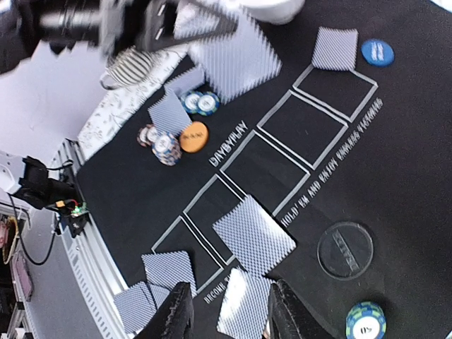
the 3d offset from hand to the grey-blue-backed playing card at (233,60) in hand frame
Answer in a sentence.
To land the fingertips on the grey-blue-backed playing card at (233,60), translate the gripper 5 millimetres right, 89 millimetres up and 155 millimetres forward.
